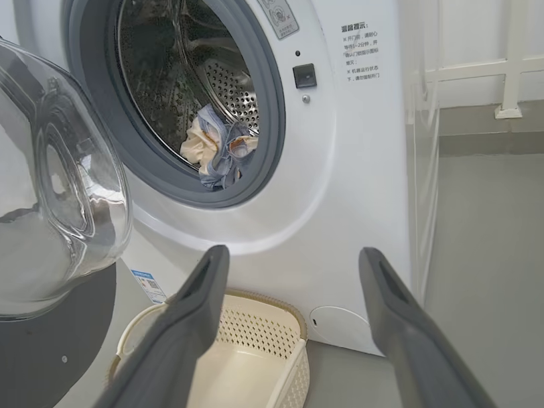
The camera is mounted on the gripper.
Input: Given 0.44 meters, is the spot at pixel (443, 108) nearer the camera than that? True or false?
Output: False
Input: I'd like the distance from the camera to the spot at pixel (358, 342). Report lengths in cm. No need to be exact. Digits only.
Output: 49
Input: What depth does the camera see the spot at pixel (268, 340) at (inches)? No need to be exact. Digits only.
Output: 22
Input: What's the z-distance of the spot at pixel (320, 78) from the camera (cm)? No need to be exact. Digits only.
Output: 31
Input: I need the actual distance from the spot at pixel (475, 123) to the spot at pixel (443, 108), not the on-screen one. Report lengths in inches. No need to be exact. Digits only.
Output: 5
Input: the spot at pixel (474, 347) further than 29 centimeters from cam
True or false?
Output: True
